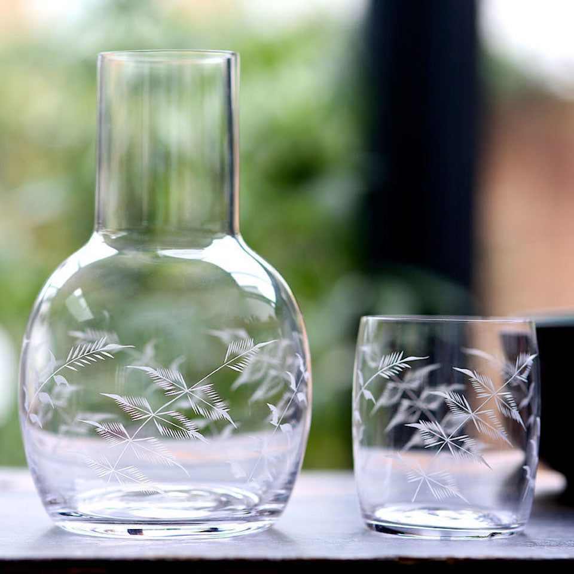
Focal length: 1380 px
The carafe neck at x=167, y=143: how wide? My estimate is 2.3 in.
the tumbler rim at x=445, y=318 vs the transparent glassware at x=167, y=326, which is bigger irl The transparent glassware, at its longest.
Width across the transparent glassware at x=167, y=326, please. About 4.3 in across.
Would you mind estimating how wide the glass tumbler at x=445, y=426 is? About 2.9 in, judging by the image.
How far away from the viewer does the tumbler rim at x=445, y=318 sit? I'd estimate 21.2 in.
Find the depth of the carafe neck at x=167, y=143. 22.4 in.
